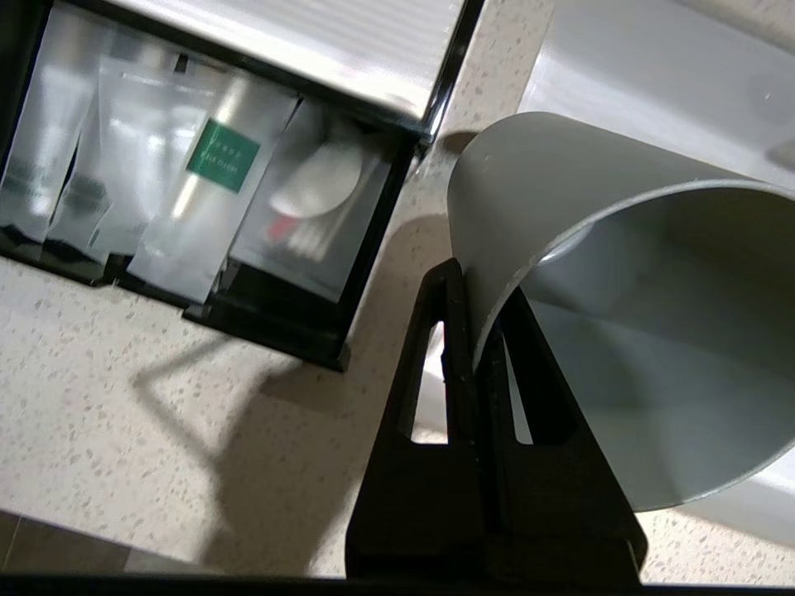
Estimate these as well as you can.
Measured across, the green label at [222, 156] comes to 27 mm.
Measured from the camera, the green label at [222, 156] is 273 mm away.
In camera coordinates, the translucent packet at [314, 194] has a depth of 294 mm.
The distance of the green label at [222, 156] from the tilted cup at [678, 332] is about 227 mm.
